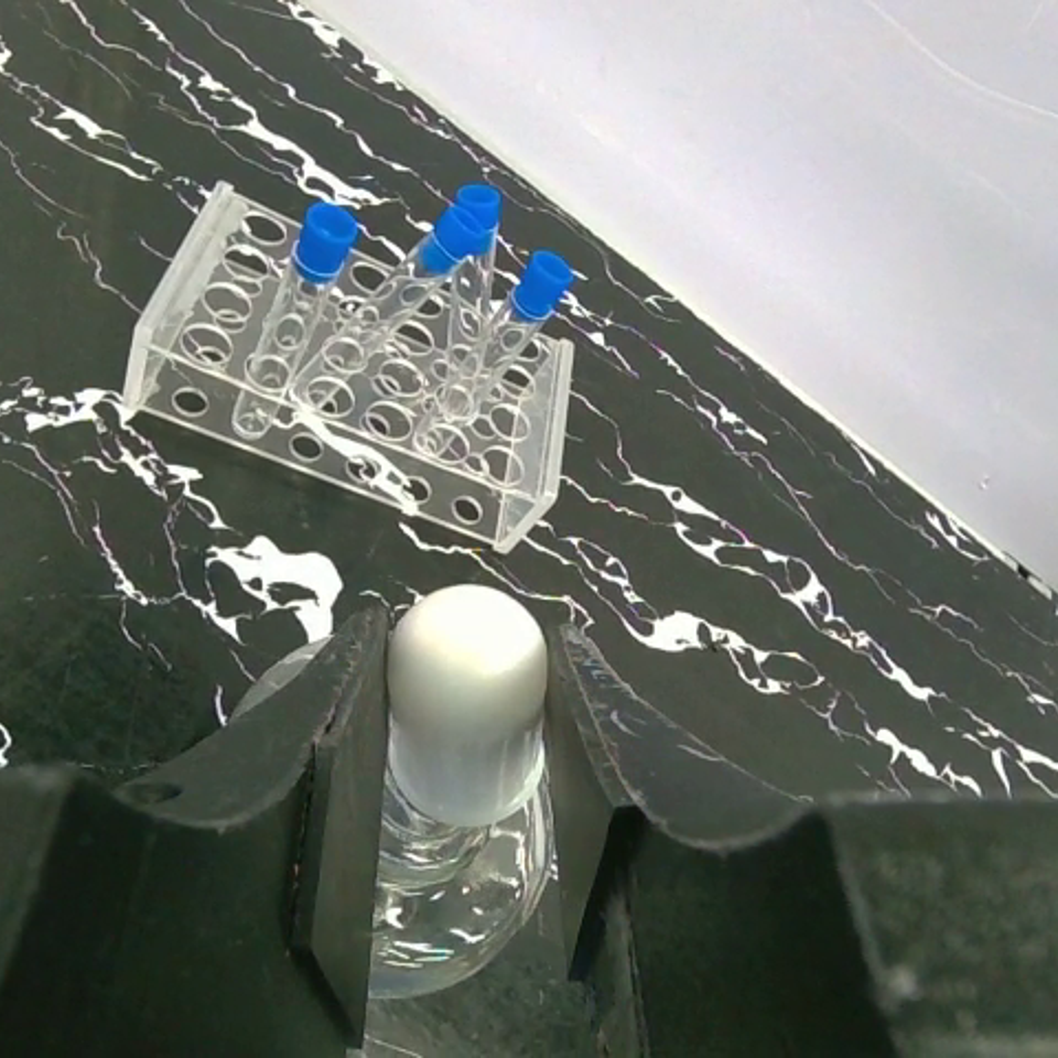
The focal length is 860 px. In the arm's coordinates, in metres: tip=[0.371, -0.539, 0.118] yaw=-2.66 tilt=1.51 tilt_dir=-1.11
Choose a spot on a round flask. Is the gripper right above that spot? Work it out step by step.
Round flask: pixel (444, 915)
Spot straight below the gripper: (472, 648)
Error right in the picture ~ 0.014 m (measured parallel to the ground, though from here the point appears left of the landing spot)
Error up in the picture ~ -0.033 m
Picture right, in the arm's axes = (cos(yaw), sin(yaw)) = (cos(-2.66), sin(-2.66)) = (-0.886, -0.463)
Picture up, in the arm's axes = (-sin(yaw), cos(yaw)) = (0.463, -0.886)
Move = error right * picture right + error up * picture up = 0.014 * (-0.886, -0.463) + (-0.033) * (0.463, -0.886) = (-0.028, 0.023) m
Goal = tip + move = (0.371, -0.539) + (-0.028, 0.023) = (0.343, -0.516) m
Distance to move = sqrt((-0.028)**2 + 0.023**2) = 0.036 m
Lined up (within 0.02 m)? 0.036 >= 0.02, so no
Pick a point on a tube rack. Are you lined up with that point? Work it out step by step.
Tube rack: pixel (353, 375)
Spot straight below the gripper: (472, 648)
Error right in the picture ~ -0.014 m
Error up in the picture ~ 0.129 m
Picture right, in the arm's axes = (cos(yaw), sin(yaw)) = (cos(-2.66), sin(-2.66)) = (-0.886, -0.463)
Picture up, in the arm's axes = (-sin(yaw), cos(yaw)) = (0.463, -0.886)
Move = error right * picture right + error up * picture up = -0.014 * (-0.886, -0.463) + 0.129 * (0.463, -0.886) = (0.072, -0.108) m
Goal = tip + move = (0.371, -0.539) + (0.072, -0.108) = (0.443, -0.647) m
Distance to move = sqrt(0.072**2 + (-0.108)**2) = 0.130 m
Lined up (within 0.02 m)? 0.130 >= 0.02, so no
